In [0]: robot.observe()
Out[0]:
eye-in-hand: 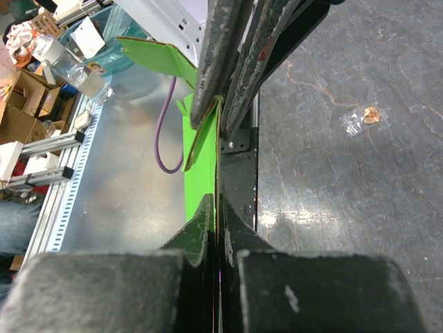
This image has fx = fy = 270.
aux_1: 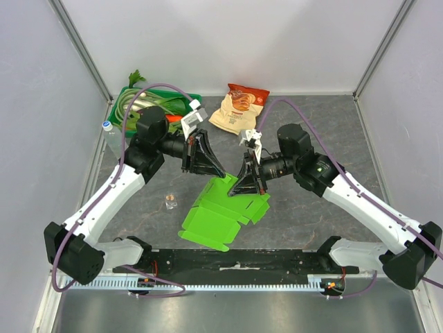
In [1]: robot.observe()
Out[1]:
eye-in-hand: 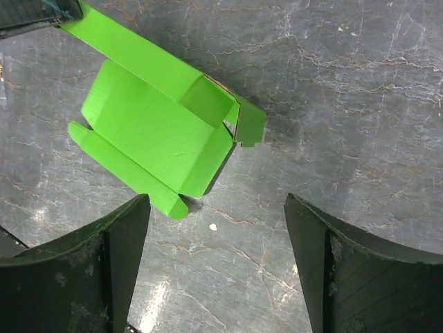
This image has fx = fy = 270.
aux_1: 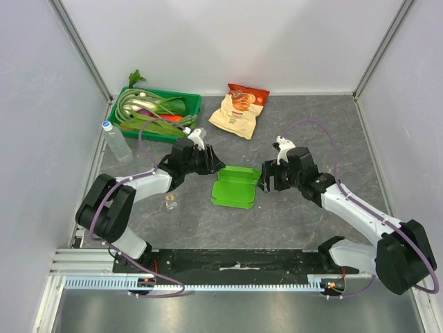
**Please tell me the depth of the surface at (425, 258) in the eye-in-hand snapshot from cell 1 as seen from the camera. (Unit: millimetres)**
About 63 mm.

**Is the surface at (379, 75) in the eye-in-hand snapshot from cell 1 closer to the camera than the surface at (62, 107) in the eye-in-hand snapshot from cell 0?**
Yes.

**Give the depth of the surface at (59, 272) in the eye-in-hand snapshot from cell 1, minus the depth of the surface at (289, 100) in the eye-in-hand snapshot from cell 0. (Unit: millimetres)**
-442 mm.

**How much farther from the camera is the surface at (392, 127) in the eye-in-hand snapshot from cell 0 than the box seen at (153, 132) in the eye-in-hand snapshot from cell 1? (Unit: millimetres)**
160 mm.

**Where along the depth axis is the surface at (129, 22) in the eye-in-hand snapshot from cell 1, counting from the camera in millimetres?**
About 263 mm.

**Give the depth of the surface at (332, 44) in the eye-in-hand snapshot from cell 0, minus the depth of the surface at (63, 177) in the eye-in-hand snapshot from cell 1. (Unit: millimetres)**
208 mm.

